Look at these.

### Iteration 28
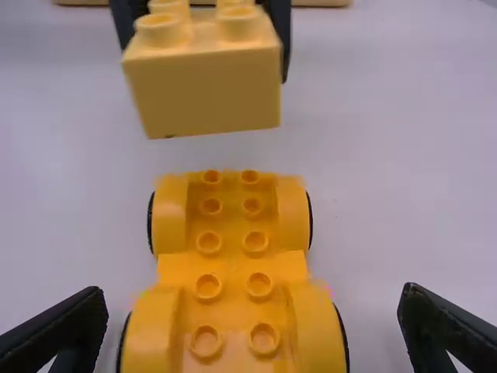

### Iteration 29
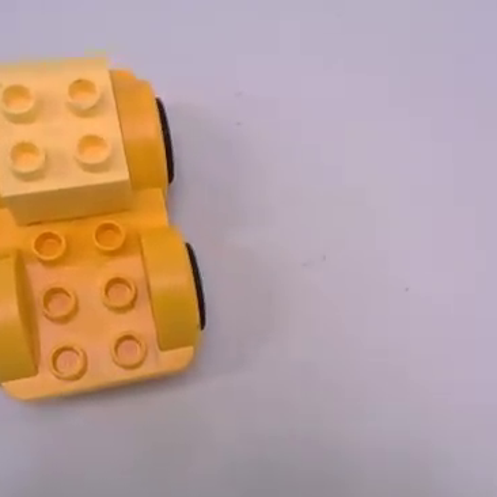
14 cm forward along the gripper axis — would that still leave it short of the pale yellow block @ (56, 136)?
no

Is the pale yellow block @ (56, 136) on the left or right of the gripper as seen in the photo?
left

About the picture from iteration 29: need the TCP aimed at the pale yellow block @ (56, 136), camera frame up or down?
up

